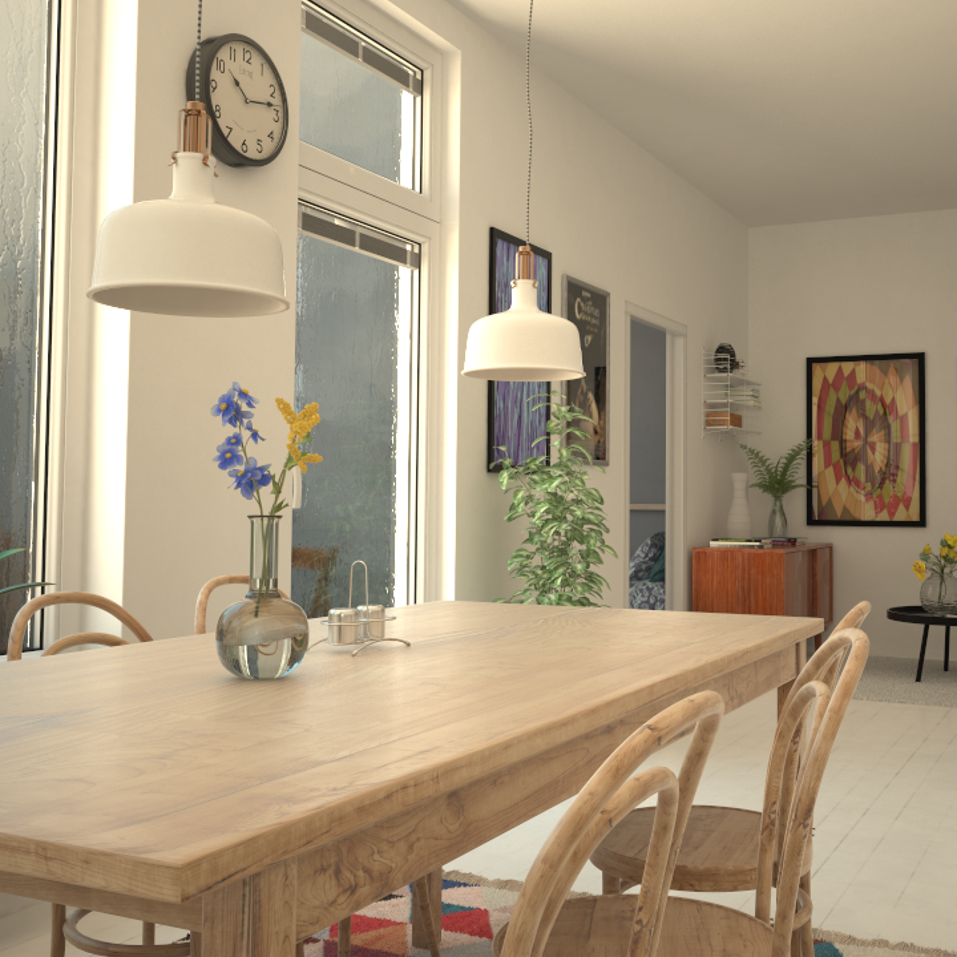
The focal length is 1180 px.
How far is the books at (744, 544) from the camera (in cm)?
694.2
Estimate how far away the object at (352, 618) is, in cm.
184.0
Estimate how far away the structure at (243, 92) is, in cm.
338.9
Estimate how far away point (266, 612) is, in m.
1.483
